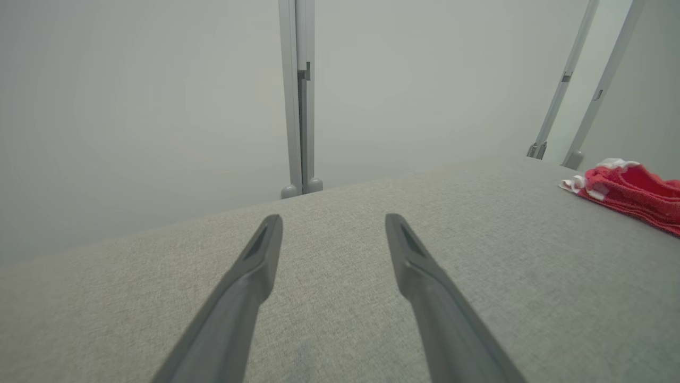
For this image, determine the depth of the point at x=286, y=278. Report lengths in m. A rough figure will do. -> 0.20 m.
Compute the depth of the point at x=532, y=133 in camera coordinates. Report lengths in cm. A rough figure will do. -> 101 cm.
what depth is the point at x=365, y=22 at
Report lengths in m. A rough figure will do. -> 0.53 m.
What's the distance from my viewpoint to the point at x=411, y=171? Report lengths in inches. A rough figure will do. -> 32 in.
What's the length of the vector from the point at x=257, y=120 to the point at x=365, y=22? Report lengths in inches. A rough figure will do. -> 12 in.
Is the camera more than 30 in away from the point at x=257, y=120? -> No.
